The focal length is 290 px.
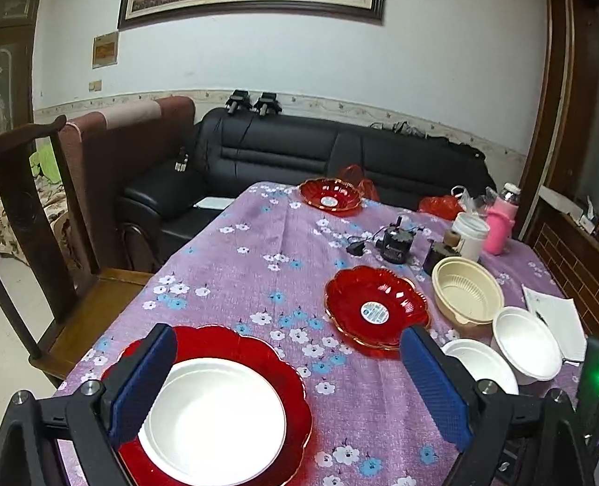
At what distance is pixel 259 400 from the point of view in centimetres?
23.9

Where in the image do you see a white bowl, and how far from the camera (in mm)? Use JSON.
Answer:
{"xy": [215, 415], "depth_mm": 239}

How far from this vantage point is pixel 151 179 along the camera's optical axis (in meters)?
1.321

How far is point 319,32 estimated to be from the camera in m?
1.409

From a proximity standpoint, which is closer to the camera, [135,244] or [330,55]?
[135,244]

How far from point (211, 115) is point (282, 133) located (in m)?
0.467

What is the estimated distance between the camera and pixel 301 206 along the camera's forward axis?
2.315 feet

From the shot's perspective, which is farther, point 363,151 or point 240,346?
point 363,151

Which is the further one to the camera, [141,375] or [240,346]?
[240,346]

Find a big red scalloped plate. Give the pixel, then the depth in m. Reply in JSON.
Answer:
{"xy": [290, 378], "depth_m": 0.261}

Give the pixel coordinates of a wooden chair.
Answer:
(33, 233)

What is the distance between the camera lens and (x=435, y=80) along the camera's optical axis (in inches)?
56.96

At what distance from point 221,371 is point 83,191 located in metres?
1.199

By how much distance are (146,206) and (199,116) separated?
913 millimetres

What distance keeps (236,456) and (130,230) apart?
1362mm

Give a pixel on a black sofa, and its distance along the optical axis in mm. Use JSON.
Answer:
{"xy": [337, 154], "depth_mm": 1515}

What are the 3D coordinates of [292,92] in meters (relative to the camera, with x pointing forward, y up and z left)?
(1.631, 0.946, 0.037)

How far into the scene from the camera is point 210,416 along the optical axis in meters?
0.237

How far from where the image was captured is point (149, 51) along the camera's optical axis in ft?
5.066

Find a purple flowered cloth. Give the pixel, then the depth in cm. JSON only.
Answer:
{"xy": [262, 266], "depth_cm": 47.9}

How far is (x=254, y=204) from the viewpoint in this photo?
26.85 inches

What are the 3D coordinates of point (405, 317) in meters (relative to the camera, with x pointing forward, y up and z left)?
(0.410, -0.114, -0.163)
